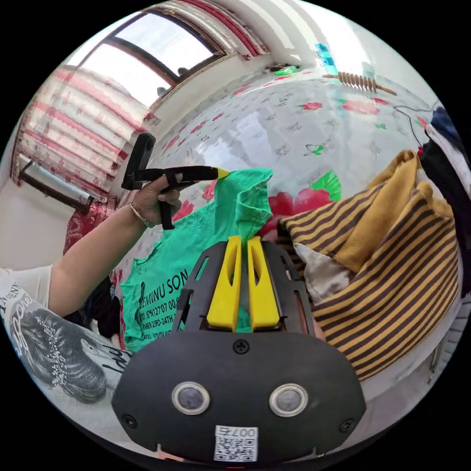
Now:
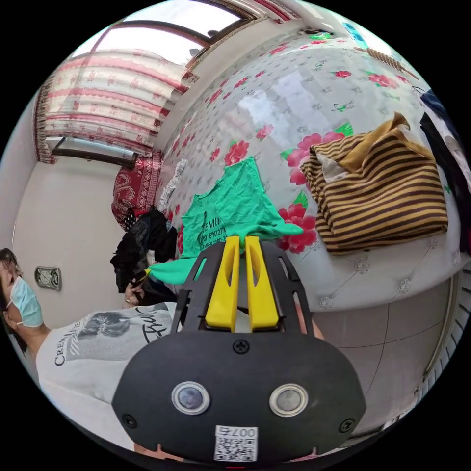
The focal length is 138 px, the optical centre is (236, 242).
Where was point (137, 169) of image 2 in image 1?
[91, 214]
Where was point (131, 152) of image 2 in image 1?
[86, 195]
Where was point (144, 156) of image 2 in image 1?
[99, 201]
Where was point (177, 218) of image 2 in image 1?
[119, 285]
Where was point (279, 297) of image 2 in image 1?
on the gripper
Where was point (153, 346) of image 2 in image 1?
on the gripper
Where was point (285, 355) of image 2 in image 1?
on the gripper
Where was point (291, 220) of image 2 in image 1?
hidden
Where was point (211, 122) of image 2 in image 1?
hidden
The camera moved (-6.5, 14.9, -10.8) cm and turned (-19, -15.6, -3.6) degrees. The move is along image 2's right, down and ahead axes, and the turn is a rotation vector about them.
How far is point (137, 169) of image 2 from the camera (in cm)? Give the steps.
Match in image 1: (91, 214)
Lens distortion: too large to triangulate
Depth ~ 148.4 cm
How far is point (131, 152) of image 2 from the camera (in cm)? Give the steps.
Match in image 1: (86, 195)
Lens distortion: too large to triangulate
Depth ~ 138.1 cm
